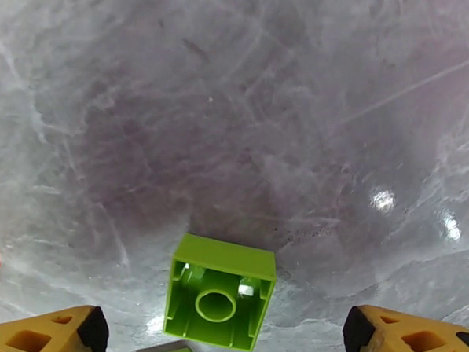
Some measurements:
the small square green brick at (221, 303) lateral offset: Left 0.3 cm
